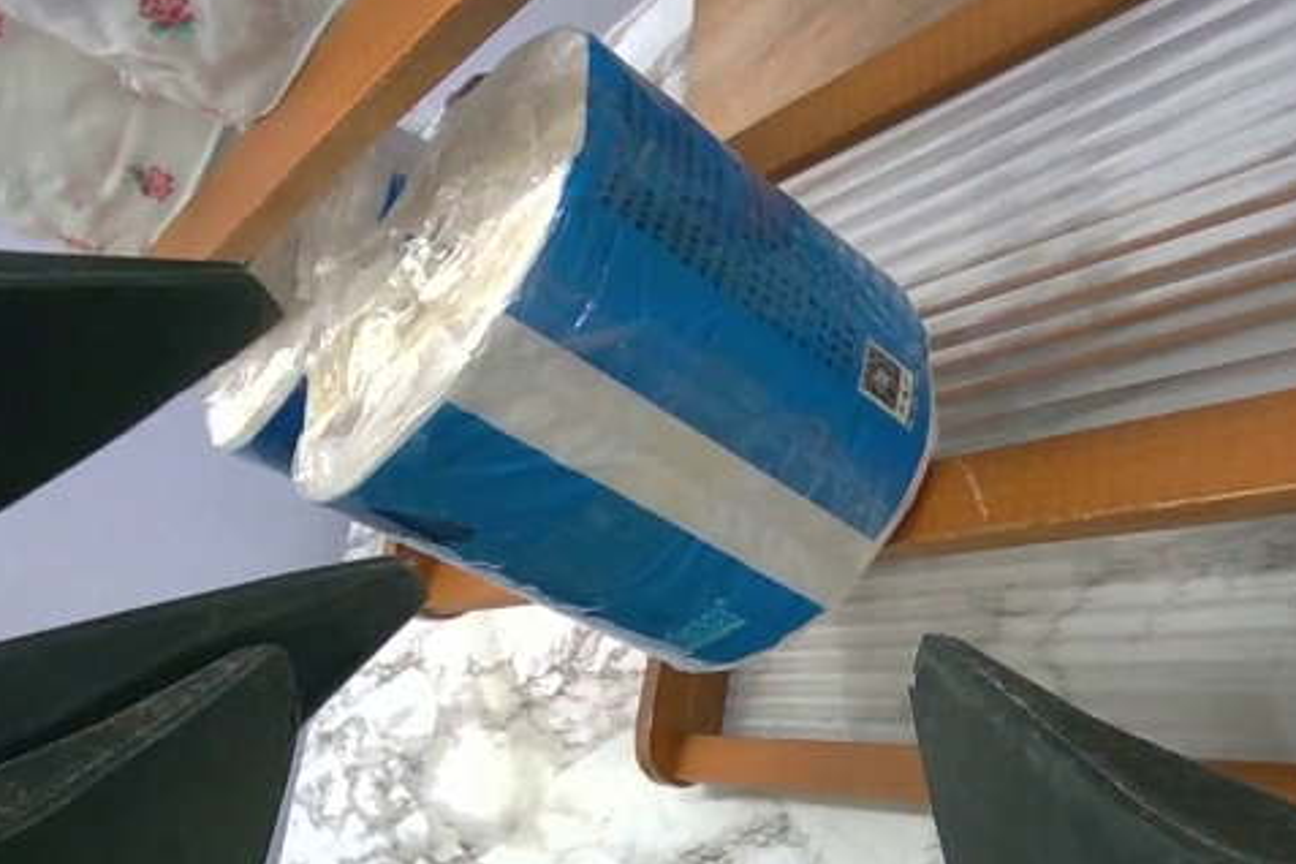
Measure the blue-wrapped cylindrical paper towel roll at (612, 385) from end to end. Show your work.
Actual span ≈ 12.5 cm
Endpoints: (388, 221), (863, 570)
Span in pixels = √((863 - 388)² + (570 - 221)²) = 589 px
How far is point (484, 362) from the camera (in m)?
0.179
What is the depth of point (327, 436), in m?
0.216
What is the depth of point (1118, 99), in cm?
42.0
